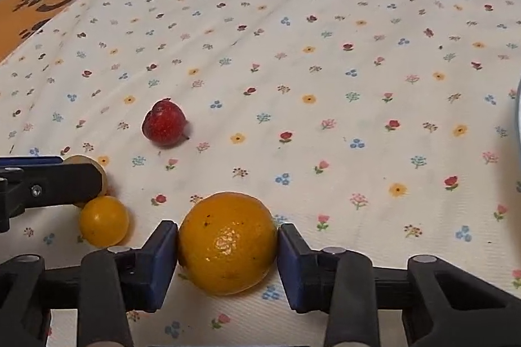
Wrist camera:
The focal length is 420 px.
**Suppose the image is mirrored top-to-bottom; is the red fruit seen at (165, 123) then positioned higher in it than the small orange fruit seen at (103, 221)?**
no

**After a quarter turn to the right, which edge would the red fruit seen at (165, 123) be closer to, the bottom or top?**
top

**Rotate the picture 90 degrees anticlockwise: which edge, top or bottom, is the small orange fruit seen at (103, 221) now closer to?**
bottom

